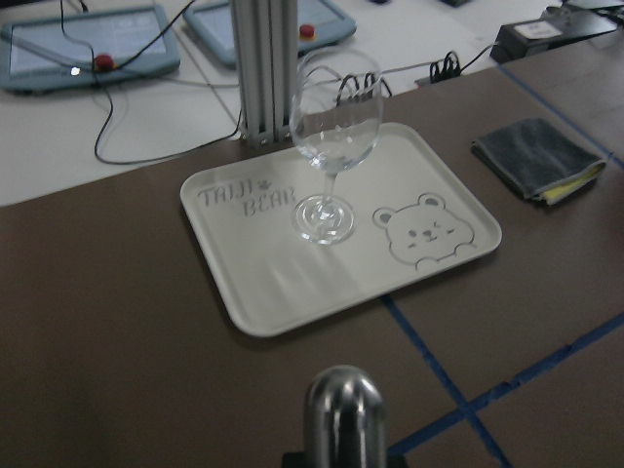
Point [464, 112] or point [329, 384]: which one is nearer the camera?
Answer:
Point [329, 384].
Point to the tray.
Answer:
[264, 293]
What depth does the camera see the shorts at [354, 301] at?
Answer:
Not visible.
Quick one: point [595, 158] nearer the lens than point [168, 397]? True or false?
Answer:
False.
